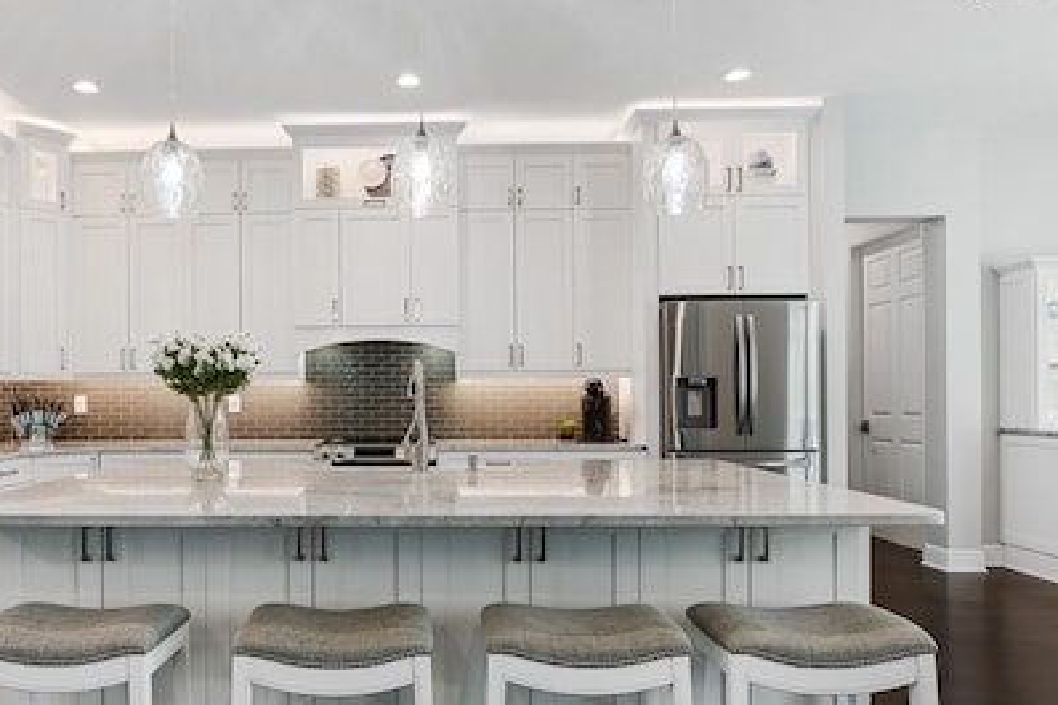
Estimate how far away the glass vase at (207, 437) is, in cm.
285.0
